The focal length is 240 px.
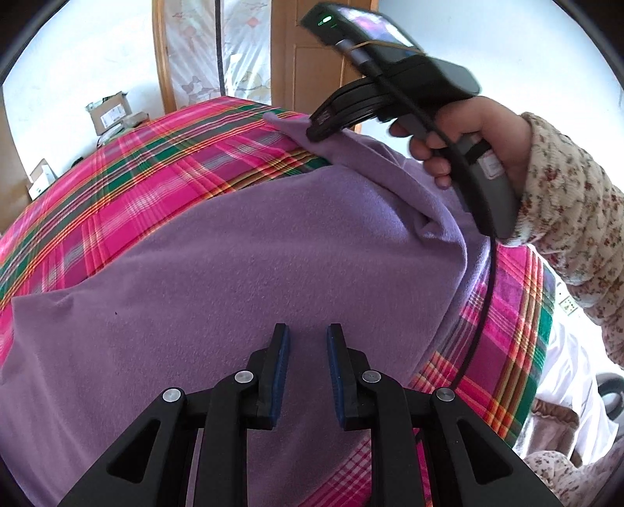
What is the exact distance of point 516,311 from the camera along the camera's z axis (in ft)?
0.48

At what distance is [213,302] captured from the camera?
0.13 meters

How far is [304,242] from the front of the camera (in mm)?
156

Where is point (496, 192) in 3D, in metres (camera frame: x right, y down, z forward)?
(0.122, -0.049, 0.118)

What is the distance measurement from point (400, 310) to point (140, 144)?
1.547 ft

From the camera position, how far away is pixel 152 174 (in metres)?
0.24

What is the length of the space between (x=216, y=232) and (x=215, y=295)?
0.157 feet

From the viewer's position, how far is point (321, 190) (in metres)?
0.18

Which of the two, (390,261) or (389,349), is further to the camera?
(390,261)

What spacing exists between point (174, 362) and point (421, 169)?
295 millimetres

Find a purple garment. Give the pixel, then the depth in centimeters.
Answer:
(272,253), 14.9 centimeters

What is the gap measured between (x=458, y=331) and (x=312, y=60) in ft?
4.73

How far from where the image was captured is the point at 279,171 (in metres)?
0.23

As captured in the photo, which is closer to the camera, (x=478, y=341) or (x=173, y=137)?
(x=478, y=341)

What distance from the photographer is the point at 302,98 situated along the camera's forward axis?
123.8 centimetres

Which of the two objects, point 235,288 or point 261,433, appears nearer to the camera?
point 261,433

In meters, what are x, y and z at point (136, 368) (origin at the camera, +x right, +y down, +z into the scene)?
(-0.101, 0.058, 0.103)

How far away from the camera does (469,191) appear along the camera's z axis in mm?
134
